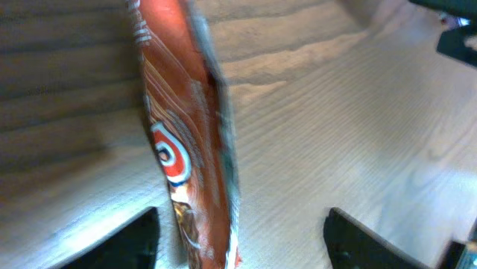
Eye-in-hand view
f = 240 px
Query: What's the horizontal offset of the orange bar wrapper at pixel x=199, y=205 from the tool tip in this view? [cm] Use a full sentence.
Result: The left/right gap between the gripper fingers and the orange bar wrapper at pixel x=199, y=205 measures 2.1 centimetres left.
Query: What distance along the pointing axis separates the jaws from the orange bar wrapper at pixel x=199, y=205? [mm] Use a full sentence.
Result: Only counting the approach direction, the orange bar wrapper at pixel x=199, y=205 is forward of the fingertip plane by 29 millimetres.
